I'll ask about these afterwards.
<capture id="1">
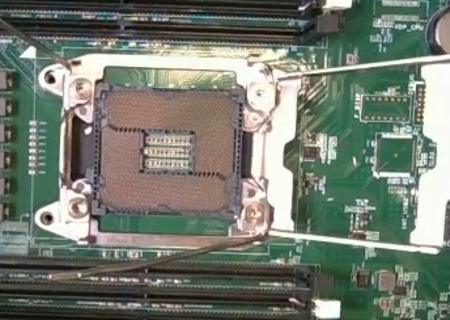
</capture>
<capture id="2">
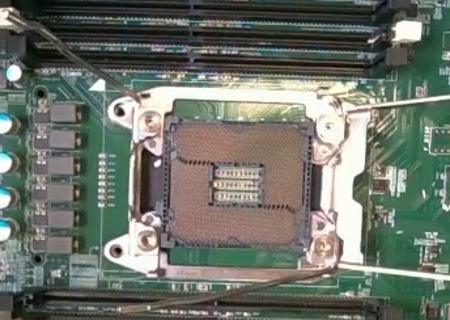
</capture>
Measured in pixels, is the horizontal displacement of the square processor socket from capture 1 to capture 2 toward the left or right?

right

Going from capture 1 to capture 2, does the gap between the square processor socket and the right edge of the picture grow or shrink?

shrink

